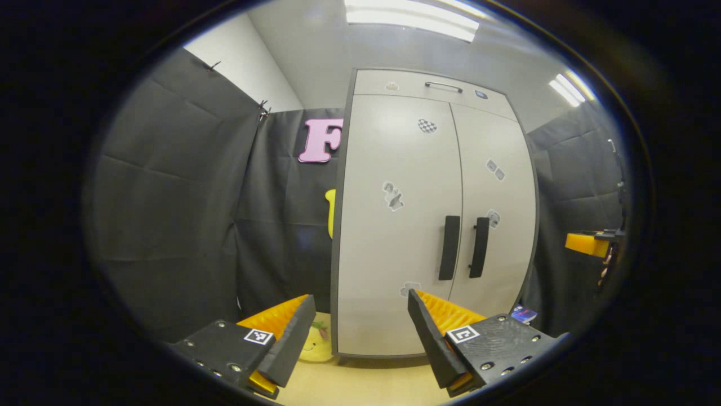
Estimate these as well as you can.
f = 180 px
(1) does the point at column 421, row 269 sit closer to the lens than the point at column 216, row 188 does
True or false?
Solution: true
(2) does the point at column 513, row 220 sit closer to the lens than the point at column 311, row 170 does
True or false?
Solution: true
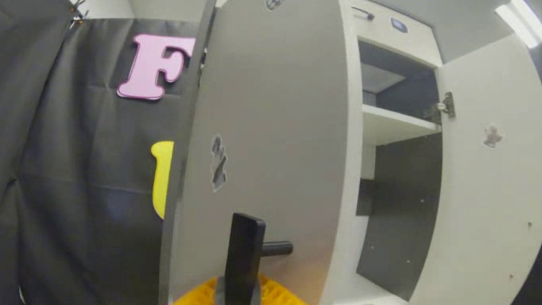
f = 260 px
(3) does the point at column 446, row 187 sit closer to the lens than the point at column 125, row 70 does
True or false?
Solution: true
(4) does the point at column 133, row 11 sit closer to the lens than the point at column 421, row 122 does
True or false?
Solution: false
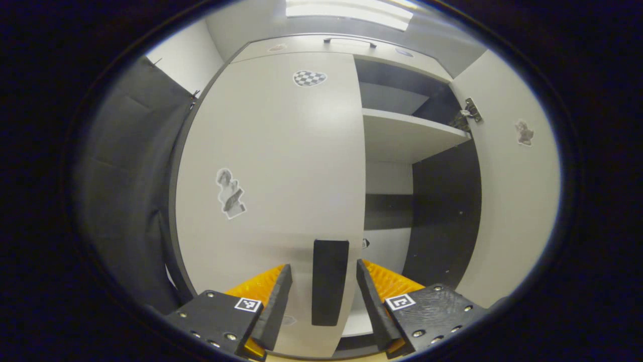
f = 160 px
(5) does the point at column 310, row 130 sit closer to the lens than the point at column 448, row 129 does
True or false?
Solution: true
